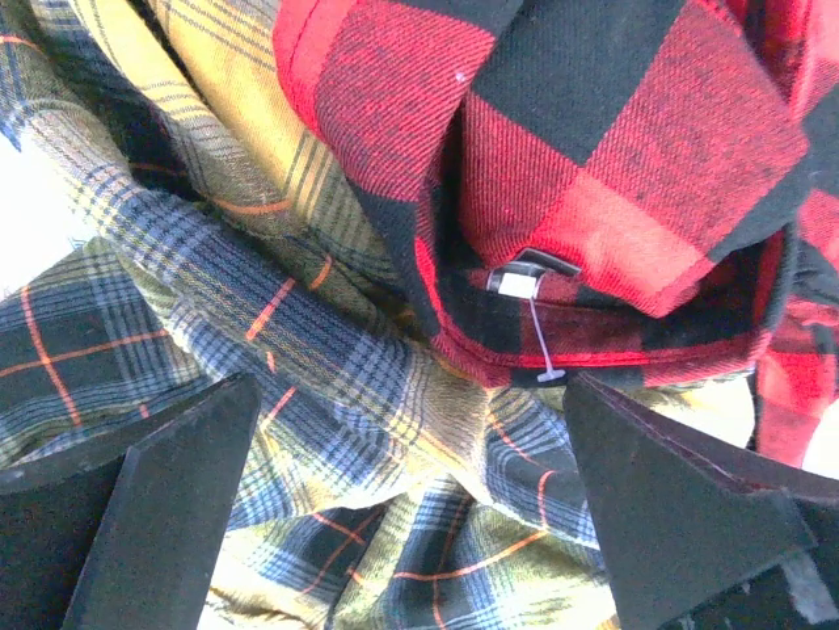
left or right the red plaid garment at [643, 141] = Right
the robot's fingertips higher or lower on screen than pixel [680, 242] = Lower
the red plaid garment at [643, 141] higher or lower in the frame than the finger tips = Higher
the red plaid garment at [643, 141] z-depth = 11.4 cm
